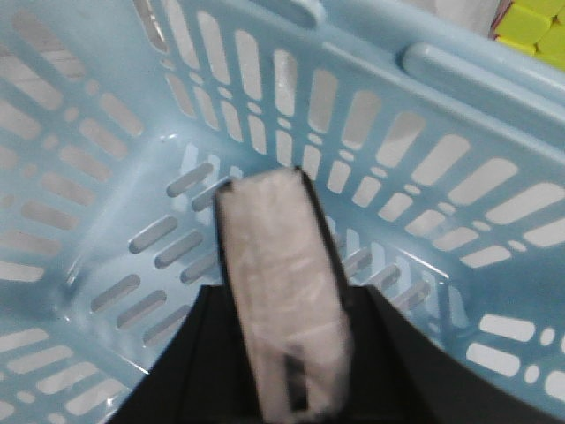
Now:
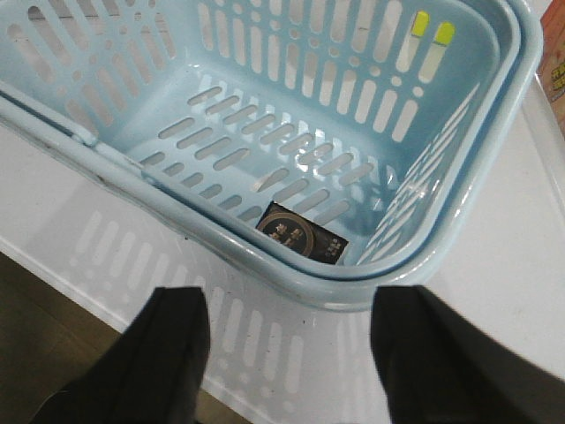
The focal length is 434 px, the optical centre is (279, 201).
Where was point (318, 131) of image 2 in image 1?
[350, 232]
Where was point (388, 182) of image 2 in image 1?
[452, 314]
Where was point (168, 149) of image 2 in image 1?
[143, 270]
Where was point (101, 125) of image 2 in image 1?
[45, 260]
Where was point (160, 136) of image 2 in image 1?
[131, 248]
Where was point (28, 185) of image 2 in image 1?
out of view
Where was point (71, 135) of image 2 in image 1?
out of view
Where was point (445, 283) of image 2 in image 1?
out of view
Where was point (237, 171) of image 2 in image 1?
hidden
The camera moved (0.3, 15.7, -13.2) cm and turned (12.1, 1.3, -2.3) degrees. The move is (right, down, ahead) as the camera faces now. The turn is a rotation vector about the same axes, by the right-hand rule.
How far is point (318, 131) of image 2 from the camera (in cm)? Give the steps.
In image 1: (350, 232)
Lens distortion: small
Without the rotation = (350, 232) rotated by (-12.1, -1.3, 2.3) degrees = (339, 329)
Shift in y = 329 - 131 = 198 px
Pixels from centre = 329 - 201 = 128 px
Depth = (focal length * move down - pixels from centre * move ahead) / shift = (434 * 15.7 - 128 * (-13.2)) / 198 = (6813.8 - (-1689.6)) / 198 = 8503.4 / 198 = 42.9 cm
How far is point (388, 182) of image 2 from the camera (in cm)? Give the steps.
In image 1: (452, 314)
Lens distortion: small
Without the rotation = (452, 314) rotated by (-12.1, -1.3, 2.3) degrees = (448, 425)
Shift in y = 425 - 182 = 243 px
Pixels from centre = 425 - 201 = 224 px
Depth = (focal length * move down - pixels from centre * move ahead) / shift = (434 * 15.7 - 224 * (-13.2)) / 243 = (6813.8 - (-2956.8)) / 243 = 9770.6 / 243 = 40.2 cm
